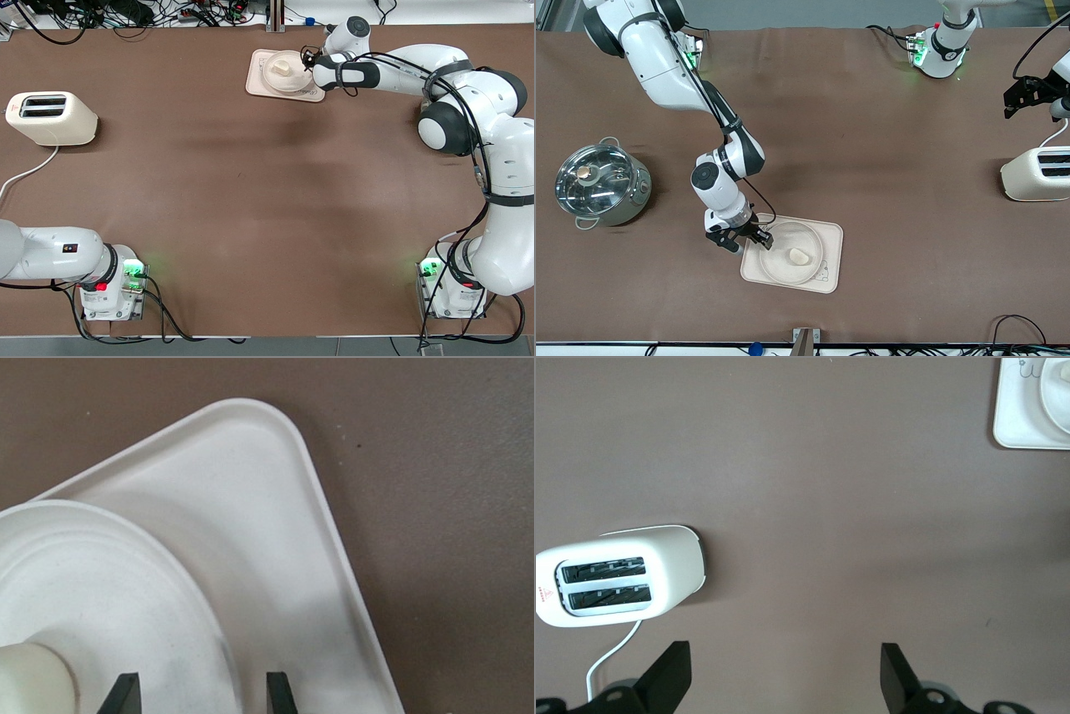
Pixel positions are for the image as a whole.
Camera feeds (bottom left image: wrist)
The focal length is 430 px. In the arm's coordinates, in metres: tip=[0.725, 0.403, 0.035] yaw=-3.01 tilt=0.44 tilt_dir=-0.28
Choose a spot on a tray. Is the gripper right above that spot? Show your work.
Tray: pixel (272, 515)
Spot straight below the gripper: (224, 679)
Offset right in the picture ≈ 0.020 m
Offset up in the picture ≈ 0.070 m
Picture right, in the arm's axes = (cos(yaw), sin(yaw)) = (cos(-3.01), sin(-3.01)) = (-0.991, -0.131)
Picture up, in the arm's axes = (-sin(yaw), cos(yaw)) = (0.131, -0.991)
Move = offset right × picture right + offset up × picture up = 0.020 × (-0.991, -0.131) + 0.070 × (0.131, -0.991) = (-0.011, -0.072) m
Goal = tip + move = (0.725, 0.403) + (-0.011, -0.072) = (0.714, 0.331) m
Length of the move = √((-0.011)² + (-0.072)²) = 0.073 m
Lined up (within 0.02 m)? 0.073 ≥ 0.02, so no
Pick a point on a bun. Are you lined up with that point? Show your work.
Bun: pixel (8, 697)
Spot straight below the gripper: (224, 679)
Offset right in the picture ≈ -0.088 m
Offset up in the picture ≈ -0.007 m
Picture right, in the arm's axes = (cos(yaw), sin(yaw)) = (cos(-3.01), sin(-3.01)) = (-0.991, -0.131)
Picture up, in the arm's axes = (-sin(yaw), cos(yaw)) = (0.131, -0.991)
Move = offset right × picture right + offset up × picture up = -0.088 × (-0.991, -0.131) + (-0.007) × (0.131, -0.991) = (0.086, 0.018) m
Goal = tip + move = (0.725, 0.403) + (0.086, 0.018) = (0.811, 0.421) m
Length of the move = √(0.086² + 0.018²) = 0.088 m
Lined up (within 0.02 m)? 0.088 ≥ 0.02, so no
